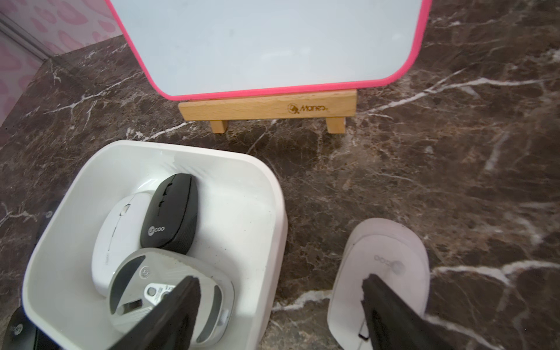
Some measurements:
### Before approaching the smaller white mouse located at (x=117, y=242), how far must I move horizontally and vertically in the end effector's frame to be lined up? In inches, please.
left 6.9 inches / down 2.6 inches

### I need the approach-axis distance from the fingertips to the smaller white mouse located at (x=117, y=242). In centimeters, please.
roughly 9.6 centimeters

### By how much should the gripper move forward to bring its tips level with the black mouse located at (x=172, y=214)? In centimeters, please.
roughly 10.7 centimeters

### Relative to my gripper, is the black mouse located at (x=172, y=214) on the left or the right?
left

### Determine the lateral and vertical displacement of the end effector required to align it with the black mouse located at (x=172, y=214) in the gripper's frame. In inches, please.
left 4.5 inches / down 1.6 inches

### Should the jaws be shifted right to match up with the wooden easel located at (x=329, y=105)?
yes

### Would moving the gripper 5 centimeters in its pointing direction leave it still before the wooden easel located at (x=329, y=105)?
yes

